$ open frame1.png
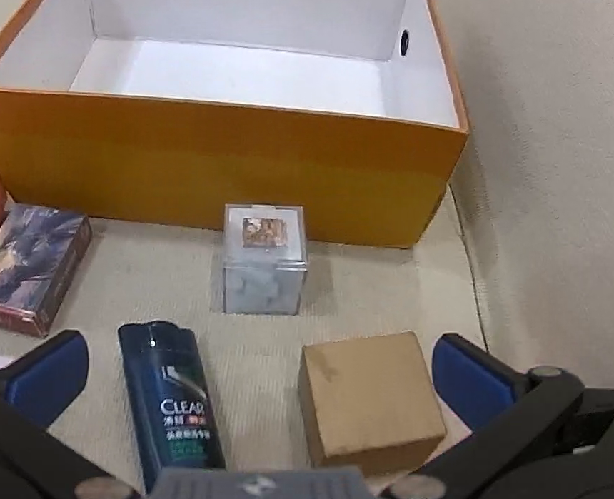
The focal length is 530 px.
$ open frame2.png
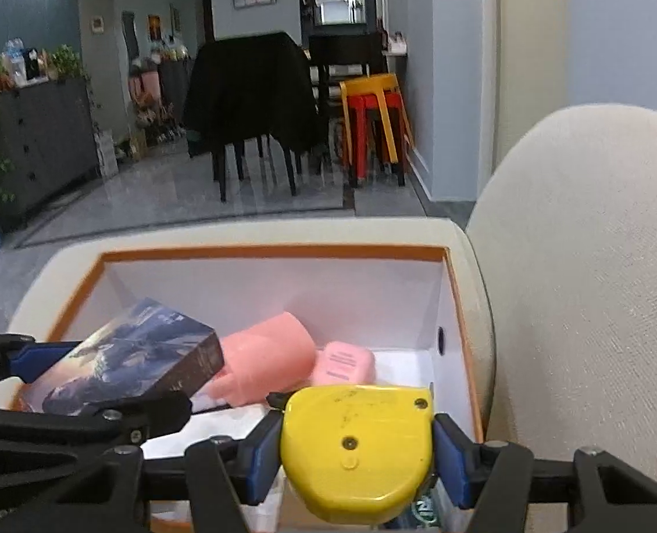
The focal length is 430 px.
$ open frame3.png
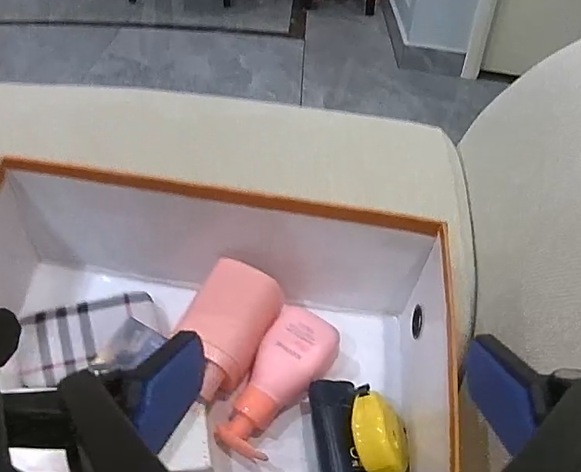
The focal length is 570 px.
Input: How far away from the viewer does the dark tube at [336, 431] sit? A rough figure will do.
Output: About 35 cm
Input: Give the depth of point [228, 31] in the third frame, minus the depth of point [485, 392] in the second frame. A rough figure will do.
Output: 156 cm
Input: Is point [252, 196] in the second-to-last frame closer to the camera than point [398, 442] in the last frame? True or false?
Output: False
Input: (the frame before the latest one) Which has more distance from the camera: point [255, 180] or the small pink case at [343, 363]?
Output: Point [255, 180]
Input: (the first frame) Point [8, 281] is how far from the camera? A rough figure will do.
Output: About 29 cm
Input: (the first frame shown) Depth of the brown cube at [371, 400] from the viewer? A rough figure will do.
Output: About 24 cm
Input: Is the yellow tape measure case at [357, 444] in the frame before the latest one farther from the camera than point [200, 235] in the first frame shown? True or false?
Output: False
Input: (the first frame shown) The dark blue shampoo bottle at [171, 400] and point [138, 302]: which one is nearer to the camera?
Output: The dark blue shampoo bottle at [171, 400]
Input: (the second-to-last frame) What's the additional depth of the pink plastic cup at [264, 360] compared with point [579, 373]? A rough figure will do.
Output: About 7 cm
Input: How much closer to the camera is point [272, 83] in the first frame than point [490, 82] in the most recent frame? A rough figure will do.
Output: 140 cm
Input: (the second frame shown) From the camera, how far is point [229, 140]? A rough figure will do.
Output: About 208 cm
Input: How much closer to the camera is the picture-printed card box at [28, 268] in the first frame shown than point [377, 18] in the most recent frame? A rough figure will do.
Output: 185 cm
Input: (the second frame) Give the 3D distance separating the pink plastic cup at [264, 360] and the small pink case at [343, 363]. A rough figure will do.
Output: About 6 cm
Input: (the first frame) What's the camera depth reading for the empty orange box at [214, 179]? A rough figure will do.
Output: About 32 cm
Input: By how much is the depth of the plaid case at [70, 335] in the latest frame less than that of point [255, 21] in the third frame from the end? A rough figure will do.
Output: 7 cm
